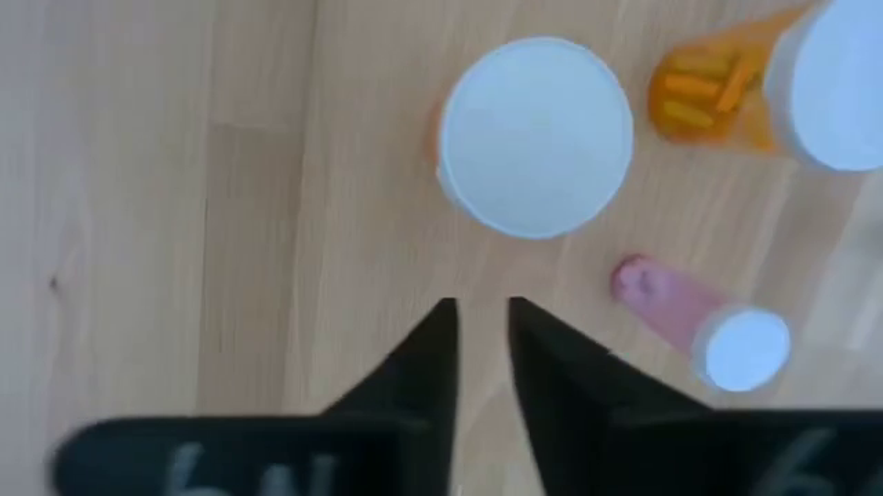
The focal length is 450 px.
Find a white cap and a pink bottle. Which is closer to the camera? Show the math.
White cap: at (538, 132), depth: about 9.9 cm
Pink bottle: at (731, 335), depth: about 12.5 cm
Depths: 9.9 < 12.5
Answer: white cap
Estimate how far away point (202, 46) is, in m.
0.19
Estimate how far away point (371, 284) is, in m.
0.17
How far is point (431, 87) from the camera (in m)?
0.16
